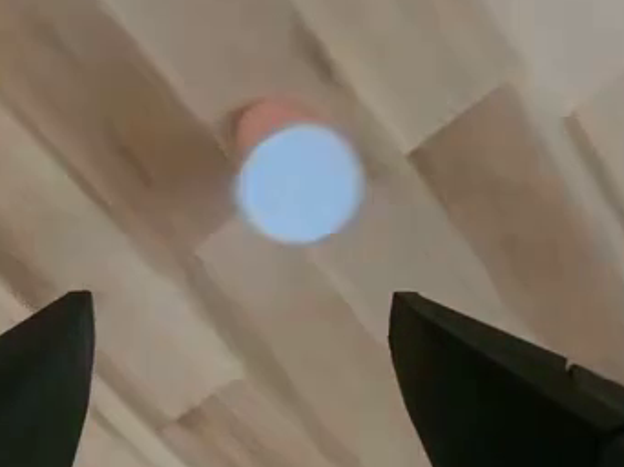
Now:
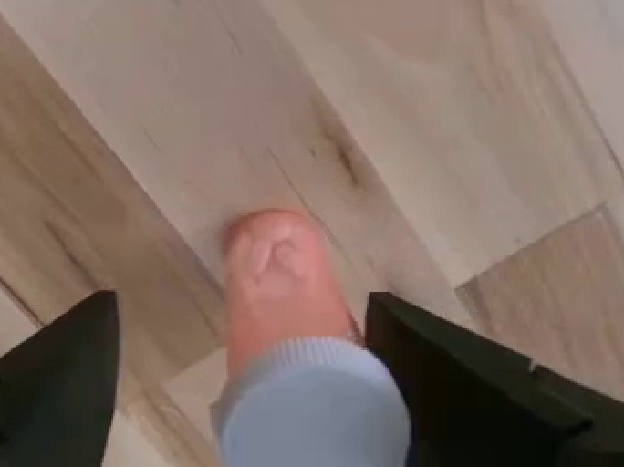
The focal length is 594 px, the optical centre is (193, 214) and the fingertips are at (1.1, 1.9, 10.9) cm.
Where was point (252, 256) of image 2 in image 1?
[253, 135]
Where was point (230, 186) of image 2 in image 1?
[236, 85]
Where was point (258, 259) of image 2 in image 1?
[258, 138]
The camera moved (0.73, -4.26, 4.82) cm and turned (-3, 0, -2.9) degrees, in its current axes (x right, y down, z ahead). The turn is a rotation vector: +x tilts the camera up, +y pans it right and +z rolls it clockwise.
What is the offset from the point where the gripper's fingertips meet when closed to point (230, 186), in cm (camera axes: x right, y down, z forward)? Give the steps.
In image 1: (236, 85)
Lens distortion: small
With the camera's turn undone = (236, 85) rotated by (3, 0, 2.9) degrees = (244, 54)
Disparity in y = 54 - 186 = -132 px
Pixels from centre = 54 - 214 = -160 px
Depth = (focal length * move down - pixels from centre * move ahead) / disparity = (594 * (-4.26) - (-160) * 4.82) / (-132) = (-2530.44 - (-771.2)) / (-132) = -1759.24 / (-132) = 13.3 cm
Right of the camera = (x - centre x) * depth / focal length = (230 - 193) * 13.3 / 594 = 0.8 cm
Down from the camera = (y - centre y) * depth / focal length = (186 - 214) * 13.3 / 594 = -0.6 cm
From the fingertips = (right, down, depth) - fingertips = (0.8, -0.6, 13.3) - (1.1, 1.9, 10.9) = (-0.3, -2.5, 2.4) cm
Between the fingers? no
